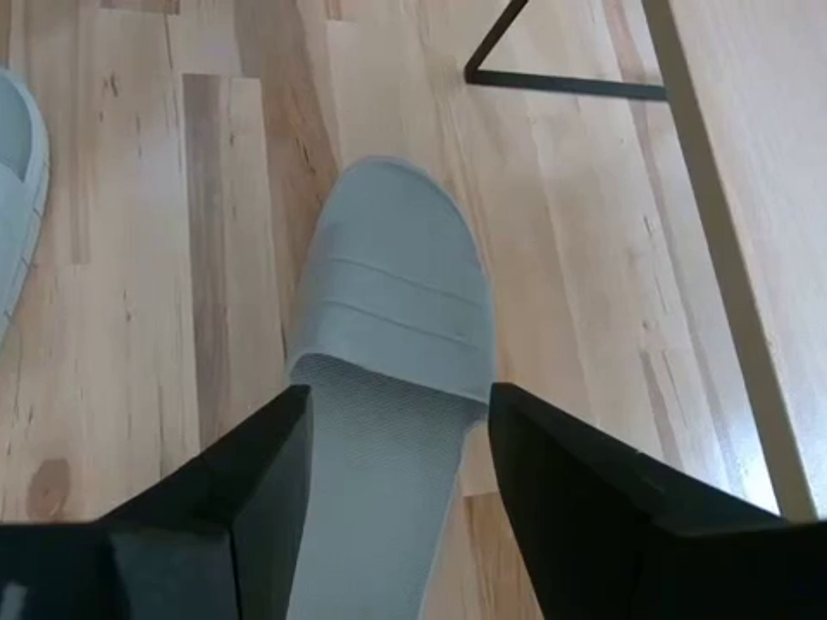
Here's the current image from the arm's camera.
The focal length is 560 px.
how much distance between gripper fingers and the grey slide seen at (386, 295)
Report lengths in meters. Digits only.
0.145
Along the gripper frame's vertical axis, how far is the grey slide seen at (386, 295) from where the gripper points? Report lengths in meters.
0.026 down
